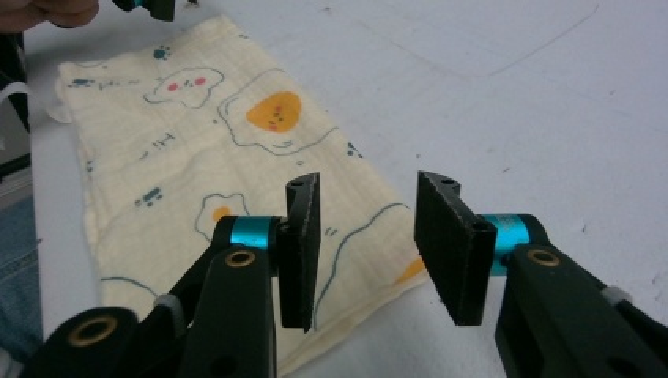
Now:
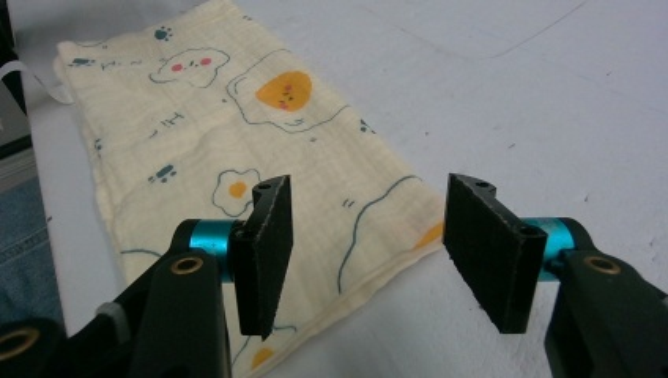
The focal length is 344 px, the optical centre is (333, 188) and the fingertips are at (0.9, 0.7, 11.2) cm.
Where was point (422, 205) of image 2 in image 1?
[406, 235]
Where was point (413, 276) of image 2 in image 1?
[394, 312]
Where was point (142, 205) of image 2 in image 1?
[127, 229]
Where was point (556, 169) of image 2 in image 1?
[553, 195]
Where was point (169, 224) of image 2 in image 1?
[151, 250]
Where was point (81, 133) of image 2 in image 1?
[76, 153]
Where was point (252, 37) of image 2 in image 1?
[247, 55]
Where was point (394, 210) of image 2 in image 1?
[377, 240]
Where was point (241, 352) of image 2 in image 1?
out of view
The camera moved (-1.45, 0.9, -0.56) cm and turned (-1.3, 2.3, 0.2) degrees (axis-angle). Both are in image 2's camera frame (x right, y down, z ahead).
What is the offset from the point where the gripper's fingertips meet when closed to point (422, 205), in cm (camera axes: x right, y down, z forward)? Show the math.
Same point in image 1: (406, 235)
Lens distortion: small
Corrected for the turn = (406, 235) rotated by (1.3, -2.3, -0.2) degrees = (392, 227)
Shift in x = 392 - 422 = -30 px
Pixels from centre = 392 - 333 = 59 px
Depth = (focal length · move right - pixels from centre · move ahead) / shift = (344 · (-1.45) - 59 · (-0.56)) / (-30) = (-498.8 - (-33.04)) / (-30) = -465.76 / (-30) = 15.5 cm
Right of the camera = (x - centre x) · depth / focal length = (422 - 333) · 15.5 / 344 = 4.0 cm
Down from the camera = (y - centre y) · depth / focal length = (205 - 188) · 15.5 / 344 = 0.8 cm
Offset = (right, down, depth) - fingertips = (4.0, 0.8, 15.5) - (0.9, 0.7, 11.2) = (3.1, 0.1, 4.3) cm
Would the fingertips close on that exact spot? no
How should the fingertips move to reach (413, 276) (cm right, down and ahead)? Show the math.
Same point in image 1: (394, 312)
Lens distortion: small
Corrected for the turn = (394, 312) rotated by (1.3, -2.3, -0.2) degrees = (380, 302)
Shift in x = 380 - 413 = -33 px
Pixels from centre = 380 - 333 = 47 px
Depth = (focal length · move right - pixels from centre · move ahead) / shift = (344 · (-1.45) - 47 · (-0.56)) / (-33) = (-498.8 - (-26.32)) / (-33) = -472.48 / (-33) = 14.3 cm
Right of the camera = (x - centre x) · depth / focal length = (413 - 333) · 14.3 / 344 = 3.3 cm
Down from the camera = (y - centre y) · depth / focal length = (276 - 188) · 14.3 / 344 = 3.7 cm
Offset = (right, down, depth) - fingertips = (3.3, 3.7, 14.3) - (0.9, 0.7, 11.2) = (2.4, 3.0, 3.1) cm
Would the fingertips close on that exact spot? no
